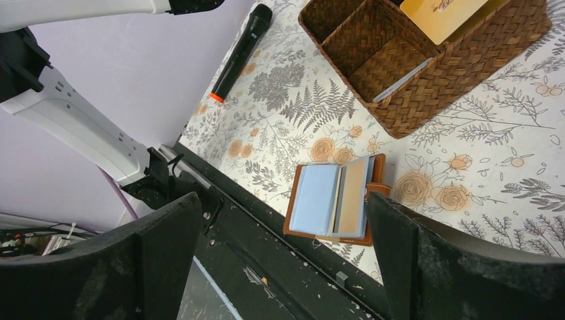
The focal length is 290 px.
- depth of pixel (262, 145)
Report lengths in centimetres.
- 52.6 cm.
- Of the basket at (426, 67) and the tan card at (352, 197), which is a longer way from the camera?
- The tan card.
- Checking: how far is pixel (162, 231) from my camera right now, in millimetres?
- 103 mm.
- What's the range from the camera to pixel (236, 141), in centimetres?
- 58.5 cm.
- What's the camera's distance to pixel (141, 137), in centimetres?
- 79.0 cm.
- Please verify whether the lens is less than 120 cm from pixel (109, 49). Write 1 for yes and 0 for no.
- 1
